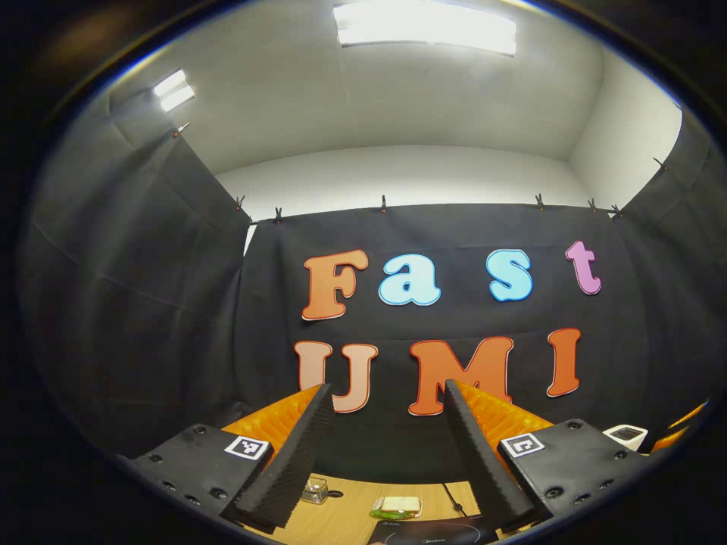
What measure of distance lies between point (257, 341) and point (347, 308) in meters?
0.39

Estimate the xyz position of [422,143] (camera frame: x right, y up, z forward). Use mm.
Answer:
(629, 1629, 2268)

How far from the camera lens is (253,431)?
82 mm

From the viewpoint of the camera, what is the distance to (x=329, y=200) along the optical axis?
2.08m

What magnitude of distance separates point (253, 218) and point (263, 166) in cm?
191.3

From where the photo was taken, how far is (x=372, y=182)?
2.10m

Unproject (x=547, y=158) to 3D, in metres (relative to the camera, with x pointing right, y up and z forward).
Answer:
(2.067, 1.502, 1.856)

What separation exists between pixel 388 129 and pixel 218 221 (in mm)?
2132

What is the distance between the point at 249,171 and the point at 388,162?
1.79 metres

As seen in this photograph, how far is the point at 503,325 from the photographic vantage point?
640 mm

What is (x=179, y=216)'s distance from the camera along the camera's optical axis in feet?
2.04

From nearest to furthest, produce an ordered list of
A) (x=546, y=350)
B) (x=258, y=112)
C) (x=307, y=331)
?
(x=546, y=350) < (x=307, y=331) < (x=258, y=112)

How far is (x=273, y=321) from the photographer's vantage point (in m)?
0.85

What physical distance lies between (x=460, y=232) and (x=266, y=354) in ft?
2.90

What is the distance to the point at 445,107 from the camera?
1.70 m

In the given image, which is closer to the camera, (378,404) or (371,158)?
(378,404)

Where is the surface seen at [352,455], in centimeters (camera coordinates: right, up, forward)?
(-5.4, -70.6, 59.9)

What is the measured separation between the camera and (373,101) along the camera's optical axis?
1.78 meters

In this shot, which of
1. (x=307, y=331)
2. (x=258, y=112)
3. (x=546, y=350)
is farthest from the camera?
(x=258, y=112)

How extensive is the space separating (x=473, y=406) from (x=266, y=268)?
99.0cm

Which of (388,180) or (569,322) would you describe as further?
(388,180)

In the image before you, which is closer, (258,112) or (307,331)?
(307,331)

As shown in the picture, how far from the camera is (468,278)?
29.16 inches
